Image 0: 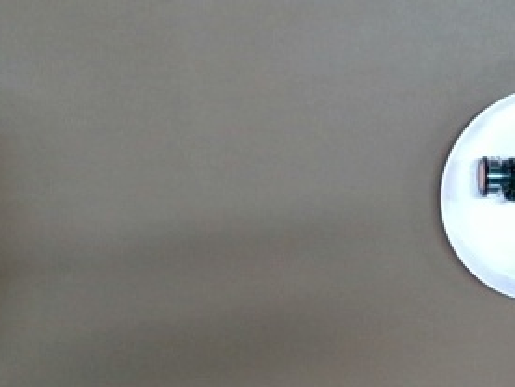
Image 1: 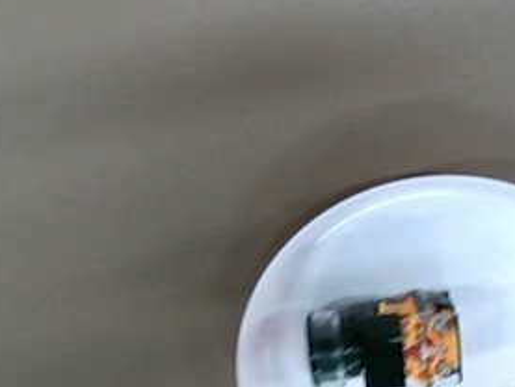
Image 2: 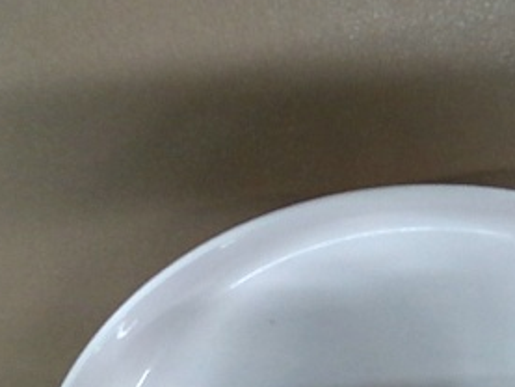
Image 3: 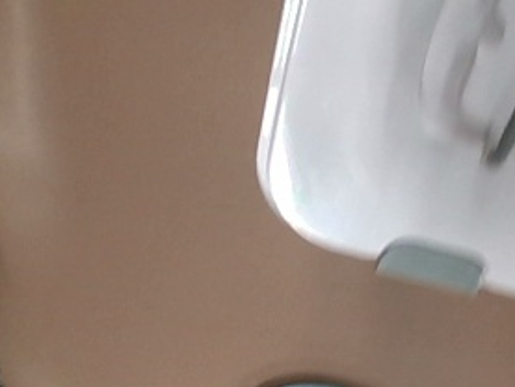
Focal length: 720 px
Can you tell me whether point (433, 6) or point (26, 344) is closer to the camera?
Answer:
Point (433, 6)
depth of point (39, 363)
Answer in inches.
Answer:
Approximately 33.6 inches
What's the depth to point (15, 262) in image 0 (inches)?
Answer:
Approximately 26.9 inches
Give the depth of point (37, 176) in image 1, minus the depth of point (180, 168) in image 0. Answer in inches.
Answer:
-12.3 inches
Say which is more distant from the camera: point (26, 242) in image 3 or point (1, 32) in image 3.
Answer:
Point (26, 242) in image 3
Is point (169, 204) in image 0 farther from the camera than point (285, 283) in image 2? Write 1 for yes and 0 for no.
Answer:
1
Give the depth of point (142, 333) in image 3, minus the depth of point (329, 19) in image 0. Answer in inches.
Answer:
6.7 inches
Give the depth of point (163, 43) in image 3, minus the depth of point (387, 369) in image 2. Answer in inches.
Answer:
15.5 inches
